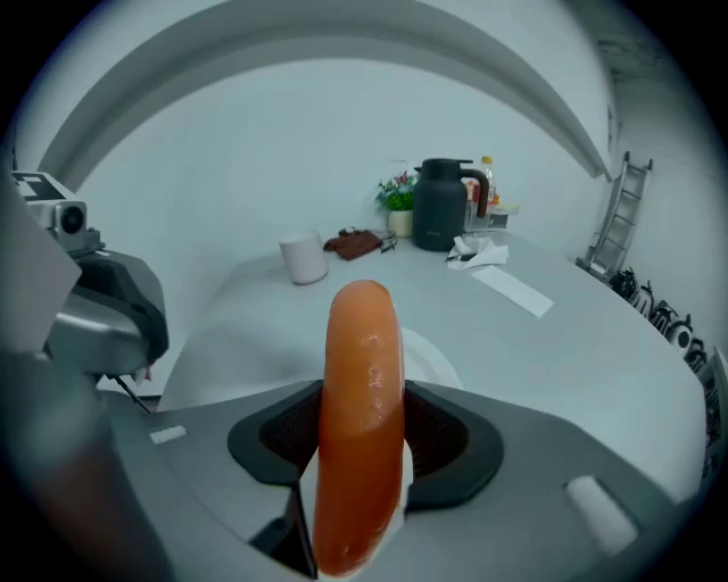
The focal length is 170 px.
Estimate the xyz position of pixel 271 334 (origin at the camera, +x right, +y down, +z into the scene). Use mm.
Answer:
(-139, 64, 233)

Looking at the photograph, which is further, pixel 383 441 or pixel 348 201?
pixel 348 201

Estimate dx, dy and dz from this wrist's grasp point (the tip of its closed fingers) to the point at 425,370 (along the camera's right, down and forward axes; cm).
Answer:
(6.9, 2.7, 5.5)

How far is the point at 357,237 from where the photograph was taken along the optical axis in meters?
0.475

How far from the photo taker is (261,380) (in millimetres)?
173

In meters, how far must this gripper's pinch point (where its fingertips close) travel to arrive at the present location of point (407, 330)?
0.113

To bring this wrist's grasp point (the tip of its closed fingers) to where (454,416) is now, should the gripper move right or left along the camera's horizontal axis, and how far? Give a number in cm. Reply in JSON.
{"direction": "right", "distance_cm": 4.2}

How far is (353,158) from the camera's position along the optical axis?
1.419ft

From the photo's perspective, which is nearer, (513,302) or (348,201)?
(513,302)

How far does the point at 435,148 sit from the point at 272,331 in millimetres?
701

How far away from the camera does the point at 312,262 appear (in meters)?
0.316

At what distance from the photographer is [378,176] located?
48.0 centimetres

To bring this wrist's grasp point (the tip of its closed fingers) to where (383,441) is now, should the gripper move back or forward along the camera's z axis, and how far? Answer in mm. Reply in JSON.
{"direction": "back", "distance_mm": 42}

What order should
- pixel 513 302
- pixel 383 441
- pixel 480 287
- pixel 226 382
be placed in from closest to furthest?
pixel 383 441
pixel 226 382
pixel 513 302
pixel 480 287

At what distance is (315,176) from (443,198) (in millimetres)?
357

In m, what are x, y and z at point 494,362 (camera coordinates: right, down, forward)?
(0.149, 0.082, 0.163)

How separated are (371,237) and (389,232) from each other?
0.113 meters

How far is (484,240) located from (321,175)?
18.37 inches

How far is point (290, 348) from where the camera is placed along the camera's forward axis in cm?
21.1

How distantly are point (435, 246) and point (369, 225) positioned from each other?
0.257 meters

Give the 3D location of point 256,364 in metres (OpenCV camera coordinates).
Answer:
(-0.141, 0.094, 0.191)

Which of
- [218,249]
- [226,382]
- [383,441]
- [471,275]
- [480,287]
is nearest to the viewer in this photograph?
[383,441]

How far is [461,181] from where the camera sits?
0.318 meters

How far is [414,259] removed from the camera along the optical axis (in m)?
0.384

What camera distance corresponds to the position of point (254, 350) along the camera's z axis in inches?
8.25

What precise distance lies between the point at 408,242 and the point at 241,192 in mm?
511

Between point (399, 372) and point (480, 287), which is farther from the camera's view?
point (480, 287)
